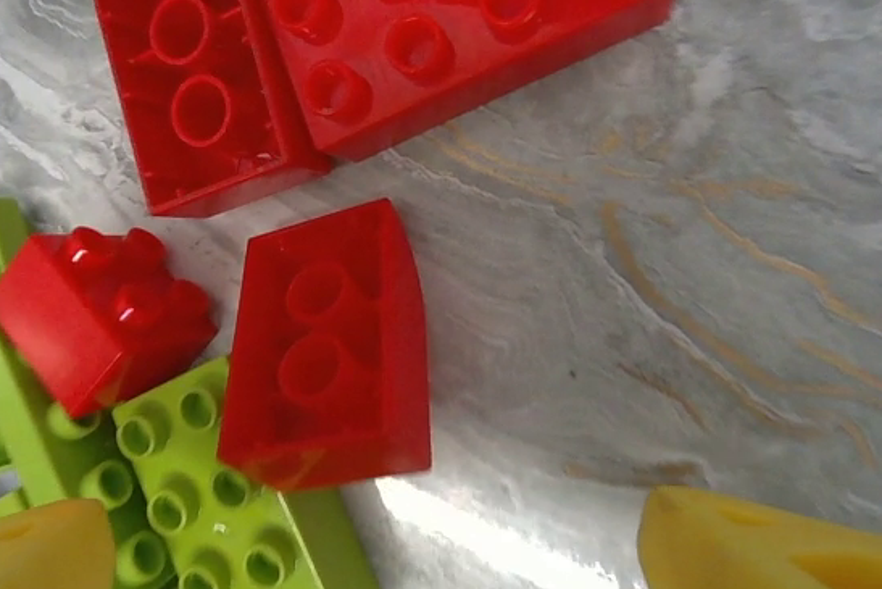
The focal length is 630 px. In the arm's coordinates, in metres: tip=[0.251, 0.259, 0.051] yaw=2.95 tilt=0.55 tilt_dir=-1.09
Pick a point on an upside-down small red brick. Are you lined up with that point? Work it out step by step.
Upside-down small red brick: pixel (326, 341)
Spot straight below the gripper: (439, 454)
Offset right in the image ≈ -0.013 m
Offset up in the image ≈ 0.025 m
Image right, in the arm's axes = (cos(yaw), sin(yaw)) = (cos(2.95), sin(2.95)) = (-0.982, 0.190)
Image up, in the arm's axes = (-sin(yaw), cos(yaw)) = (-0.190, -0.982)
Move = offset right × image right + offset up × image up = -0.013 × (-0.982, 0.190) + 0.025 × (-0.190, -0.982) = (0.008, -0.027) m
New position = tip + move = (0.251, 0.259) + (0.008, -0.027) = (0.259, 0.232) m
Length of the move = √(0.008² + (-0.027)²) = 0.028 m
Lined up (within 0.02 m)? 0.028 ≥ 0.02, so no
